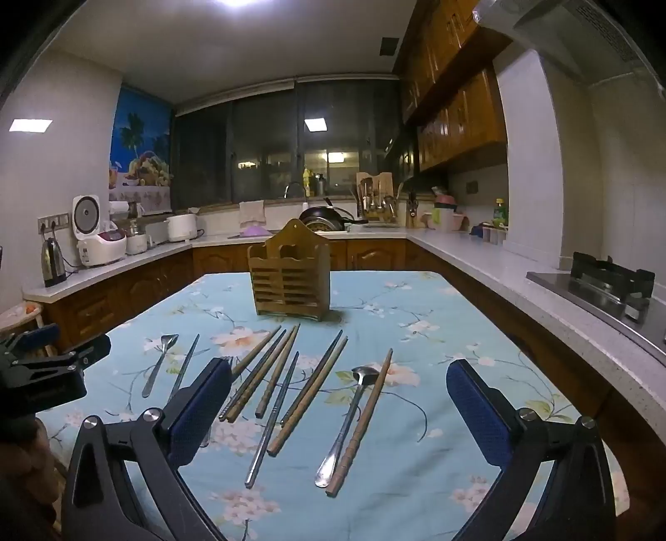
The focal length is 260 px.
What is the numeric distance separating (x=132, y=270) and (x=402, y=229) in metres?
1.62

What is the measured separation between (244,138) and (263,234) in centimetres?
110.3

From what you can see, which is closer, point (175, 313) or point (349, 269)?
point (175, 313)

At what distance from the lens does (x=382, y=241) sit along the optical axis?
4.857ft

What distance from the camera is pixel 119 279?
2.947 feet

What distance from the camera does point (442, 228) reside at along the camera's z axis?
56.99 inches

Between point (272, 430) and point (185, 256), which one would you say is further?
point (185, 256)

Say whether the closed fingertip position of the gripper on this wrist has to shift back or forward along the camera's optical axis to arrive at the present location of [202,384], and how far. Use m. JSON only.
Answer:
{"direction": "back", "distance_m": 0.049}

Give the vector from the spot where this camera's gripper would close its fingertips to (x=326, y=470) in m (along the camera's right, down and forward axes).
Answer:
(-0.011, 0.116, 0.042)

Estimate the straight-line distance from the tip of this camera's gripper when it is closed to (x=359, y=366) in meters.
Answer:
0.21

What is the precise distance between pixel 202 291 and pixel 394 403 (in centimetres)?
60.2

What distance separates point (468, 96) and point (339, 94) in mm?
1391

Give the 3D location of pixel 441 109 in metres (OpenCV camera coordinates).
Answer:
(0.647, -1.102, 1.233)

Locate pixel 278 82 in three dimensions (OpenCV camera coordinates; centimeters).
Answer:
(-55.3, -186.4, 176.1)

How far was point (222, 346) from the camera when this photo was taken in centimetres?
37.3

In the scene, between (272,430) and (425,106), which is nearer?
(272,430)

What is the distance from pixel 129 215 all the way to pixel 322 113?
181.6cm

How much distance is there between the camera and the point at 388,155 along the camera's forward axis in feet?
6.46

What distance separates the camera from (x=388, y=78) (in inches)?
67.33

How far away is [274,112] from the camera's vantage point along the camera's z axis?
1.91 meters

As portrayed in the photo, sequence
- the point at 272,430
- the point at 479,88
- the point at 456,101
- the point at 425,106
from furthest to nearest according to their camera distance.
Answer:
the point at 425,106 → the point at 456,101 → the point at 479,88 → the point at 272,430

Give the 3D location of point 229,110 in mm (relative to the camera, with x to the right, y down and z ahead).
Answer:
(-1044, -1689, 1880)

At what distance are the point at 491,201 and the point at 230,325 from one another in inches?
61.42

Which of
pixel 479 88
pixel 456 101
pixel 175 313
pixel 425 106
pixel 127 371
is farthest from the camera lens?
pixel 425 106

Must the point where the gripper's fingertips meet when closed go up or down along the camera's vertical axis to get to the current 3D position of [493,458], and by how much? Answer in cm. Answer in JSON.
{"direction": "down", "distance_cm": 2.1}

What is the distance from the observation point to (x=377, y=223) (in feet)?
5.95

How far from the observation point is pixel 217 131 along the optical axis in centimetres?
194.8
